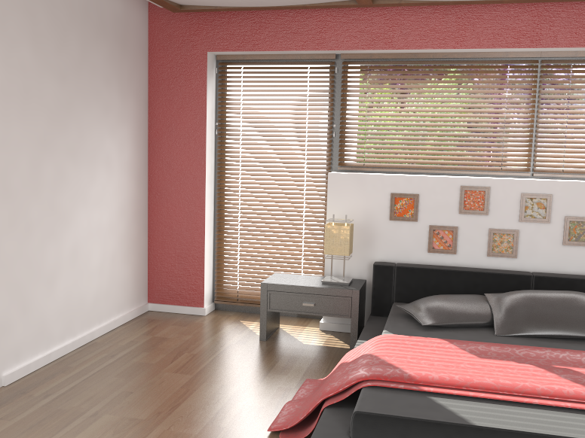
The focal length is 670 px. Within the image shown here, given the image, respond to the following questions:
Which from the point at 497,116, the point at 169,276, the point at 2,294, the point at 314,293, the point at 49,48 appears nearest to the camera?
the point at 2,294

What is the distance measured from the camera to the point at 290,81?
527 cm

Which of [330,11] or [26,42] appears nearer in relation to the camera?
[26,42]

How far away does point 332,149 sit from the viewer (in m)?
5.27

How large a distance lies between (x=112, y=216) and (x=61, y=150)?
0.82 metres

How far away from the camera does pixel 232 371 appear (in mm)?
4084

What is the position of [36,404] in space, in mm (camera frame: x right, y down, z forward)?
(-1347, 978, 3454)

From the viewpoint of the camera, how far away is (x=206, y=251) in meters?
5.42

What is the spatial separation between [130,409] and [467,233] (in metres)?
2.65

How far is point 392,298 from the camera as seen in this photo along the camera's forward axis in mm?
4785

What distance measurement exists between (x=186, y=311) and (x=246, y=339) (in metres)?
0.85

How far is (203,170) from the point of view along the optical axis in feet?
17.4

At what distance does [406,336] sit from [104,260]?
2263mm

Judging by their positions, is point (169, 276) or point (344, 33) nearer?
point (344, 33)

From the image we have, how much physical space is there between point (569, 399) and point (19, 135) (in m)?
3.13

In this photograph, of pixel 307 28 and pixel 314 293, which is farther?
pixel 307 28

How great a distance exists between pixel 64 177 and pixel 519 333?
2.95m

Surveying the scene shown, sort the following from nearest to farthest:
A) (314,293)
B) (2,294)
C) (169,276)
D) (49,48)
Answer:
1. (2,294)
2. (49,48)
3. (314,293)
4. (169,276)

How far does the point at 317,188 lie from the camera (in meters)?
5.32

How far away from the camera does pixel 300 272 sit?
5.39 m

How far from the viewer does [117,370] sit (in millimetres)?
4024

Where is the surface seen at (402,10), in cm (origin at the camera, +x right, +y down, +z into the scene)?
(79, -149, 486)

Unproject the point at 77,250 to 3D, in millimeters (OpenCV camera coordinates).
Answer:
(-1435, 209, 4409)
